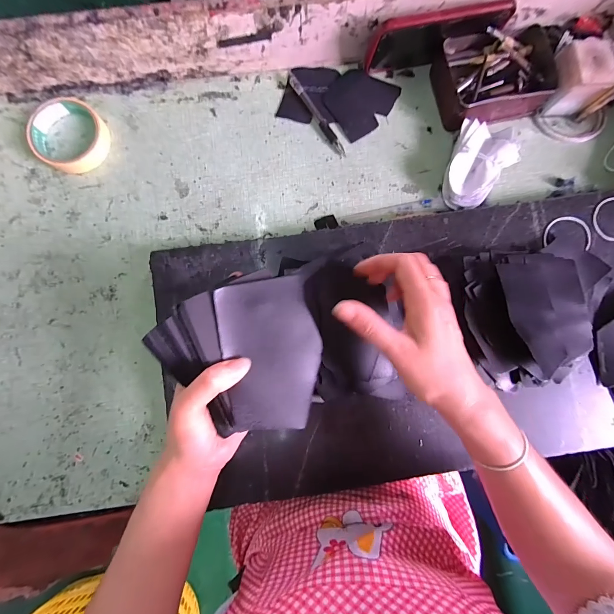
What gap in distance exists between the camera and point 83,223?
389mm

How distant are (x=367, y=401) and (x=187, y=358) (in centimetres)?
21.4

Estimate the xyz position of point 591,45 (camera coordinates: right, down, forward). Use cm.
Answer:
(33.4, -30.7, 36.1)

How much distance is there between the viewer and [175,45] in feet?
1.201

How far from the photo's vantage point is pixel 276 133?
408 mm

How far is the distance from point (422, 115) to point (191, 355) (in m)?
0.423

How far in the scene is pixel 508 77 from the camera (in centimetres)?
38.3

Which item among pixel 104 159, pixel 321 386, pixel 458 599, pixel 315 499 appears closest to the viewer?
pixel 458 599

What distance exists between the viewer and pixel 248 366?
229mm

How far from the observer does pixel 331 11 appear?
347mm

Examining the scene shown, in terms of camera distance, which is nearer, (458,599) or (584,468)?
(458,599)

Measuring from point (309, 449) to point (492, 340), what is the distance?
22.8 centimetres

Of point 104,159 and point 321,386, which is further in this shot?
point 104,159

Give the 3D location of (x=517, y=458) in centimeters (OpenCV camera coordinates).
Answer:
(15.7, 11.3, 22.9)

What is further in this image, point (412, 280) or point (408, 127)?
point (408, 127)

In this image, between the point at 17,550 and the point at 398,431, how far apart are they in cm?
47.4

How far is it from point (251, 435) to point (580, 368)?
0.388 metres

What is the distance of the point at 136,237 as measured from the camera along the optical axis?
0.390 metres

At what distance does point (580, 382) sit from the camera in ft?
1.180

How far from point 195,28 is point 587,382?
0.608 metres

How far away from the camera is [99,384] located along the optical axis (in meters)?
0.370

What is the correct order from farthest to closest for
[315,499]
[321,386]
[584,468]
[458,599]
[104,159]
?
[584,468] → [104,159] → [315,499] → [321,386] → [458,599]

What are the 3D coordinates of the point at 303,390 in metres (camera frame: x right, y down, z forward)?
(-0.003, 0.067, 0.247)
